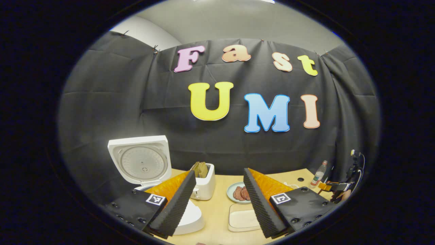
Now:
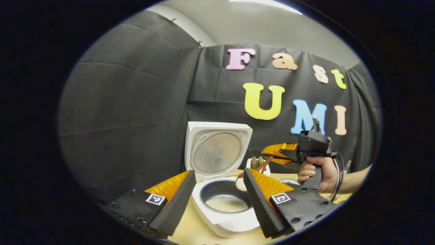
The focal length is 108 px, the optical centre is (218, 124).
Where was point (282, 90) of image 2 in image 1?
[231, 85]
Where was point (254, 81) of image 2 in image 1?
[199, 81]
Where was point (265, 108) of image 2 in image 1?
[212, 108]
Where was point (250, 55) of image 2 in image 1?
[199, 53]
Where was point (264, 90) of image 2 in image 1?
[210, 88]
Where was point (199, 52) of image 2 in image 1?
[153, 58]
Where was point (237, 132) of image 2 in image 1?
[150, 145]
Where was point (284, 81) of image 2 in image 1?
[235, 75]
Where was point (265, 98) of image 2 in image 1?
[213, 97]
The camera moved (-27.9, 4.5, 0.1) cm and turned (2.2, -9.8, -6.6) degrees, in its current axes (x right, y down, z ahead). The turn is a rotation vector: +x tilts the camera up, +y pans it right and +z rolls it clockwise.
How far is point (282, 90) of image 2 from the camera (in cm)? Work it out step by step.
In image 1: (231, 85)
Lens distortion: too large to triangulate
Depth by eye ≈ 77.4 cm
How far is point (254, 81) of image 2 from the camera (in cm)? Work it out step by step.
In image 1: (199, 81)
Lens distortion: too large to triangulate
Depth by eye ≈ 86.7 cm
